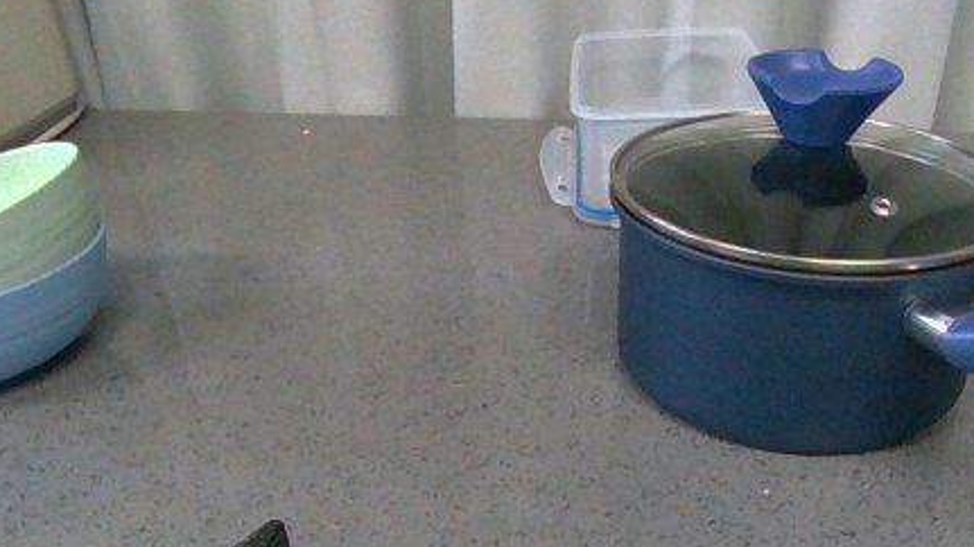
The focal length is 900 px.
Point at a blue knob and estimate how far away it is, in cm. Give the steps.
Location: (819, 102)
Endpoints: (762, 97), (886, 97)
Size in the image = 886 - 762 = 124 px
Physical size: about 4.7 cm
Distance = focal length * physical size / size in the image = 900 * 4.7 / 124 = 34.1 cm
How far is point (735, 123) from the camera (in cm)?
43.6
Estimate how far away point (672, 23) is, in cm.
71.0
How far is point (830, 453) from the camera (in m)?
0.361
